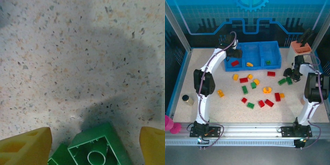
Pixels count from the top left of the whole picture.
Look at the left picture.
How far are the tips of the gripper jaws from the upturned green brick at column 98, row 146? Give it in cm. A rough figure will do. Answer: 1 centimetre.
